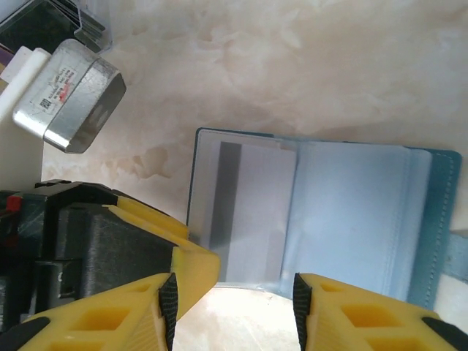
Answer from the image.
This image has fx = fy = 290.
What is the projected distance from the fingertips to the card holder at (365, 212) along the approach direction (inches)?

About 2.4 inches

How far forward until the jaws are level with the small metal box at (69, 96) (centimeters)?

About 4.6 centimeters

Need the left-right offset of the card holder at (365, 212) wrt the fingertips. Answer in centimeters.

Right: 7.0 centimeters

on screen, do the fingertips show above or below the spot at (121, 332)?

Above

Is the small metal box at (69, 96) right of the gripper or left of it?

Left

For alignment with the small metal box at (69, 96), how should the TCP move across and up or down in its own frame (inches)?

Left: 2.5 inches / up: 2.1 inches

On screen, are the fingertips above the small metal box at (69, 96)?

No

